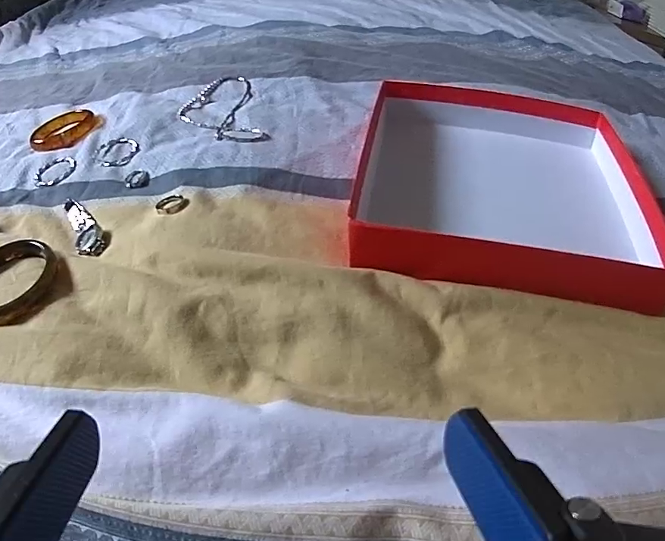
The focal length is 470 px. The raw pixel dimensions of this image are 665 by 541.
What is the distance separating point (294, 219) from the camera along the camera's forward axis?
29.6cm

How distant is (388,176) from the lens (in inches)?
13.26

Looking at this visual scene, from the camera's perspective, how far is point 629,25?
1405 mm

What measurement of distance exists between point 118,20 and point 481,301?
3.118 feet

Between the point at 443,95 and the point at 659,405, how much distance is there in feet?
0.975

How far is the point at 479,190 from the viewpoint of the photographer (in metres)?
0.329

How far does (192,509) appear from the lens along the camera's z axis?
0.159 metres

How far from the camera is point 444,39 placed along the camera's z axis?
598mm

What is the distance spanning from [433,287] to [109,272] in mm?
189

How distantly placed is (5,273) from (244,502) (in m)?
0.227

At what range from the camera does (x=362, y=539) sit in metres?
0.154

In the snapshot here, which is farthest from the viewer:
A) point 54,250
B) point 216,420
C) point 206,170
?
point 206,170

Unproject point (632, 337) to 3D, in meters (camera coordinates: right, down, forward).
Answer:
(0.173, 0.036, 0.225)

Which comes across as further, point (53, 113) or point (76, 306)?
point (53, 113)

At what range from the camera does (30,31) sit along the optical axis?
2.906 feet

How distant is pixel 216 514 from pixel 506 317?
0.171 metres

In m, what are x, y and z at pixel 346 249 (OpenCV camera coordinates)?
(0.008, -0.012, 0.277)

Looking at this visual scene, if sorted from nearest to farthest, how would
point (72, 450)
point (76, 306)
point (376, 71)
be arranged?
point (72, 450), point (76, 306), point (376, 71)

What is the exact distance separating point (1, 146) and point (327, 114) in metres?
0.356

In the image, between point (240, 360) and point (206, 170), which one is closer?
point (240, 360)

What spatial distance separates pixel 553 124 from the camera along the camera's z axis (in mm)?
371

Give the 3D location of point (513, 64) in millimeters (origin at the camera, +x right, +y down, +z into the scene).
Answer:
(240, -263, 527)

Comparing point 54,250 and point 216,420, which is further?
point 54,250
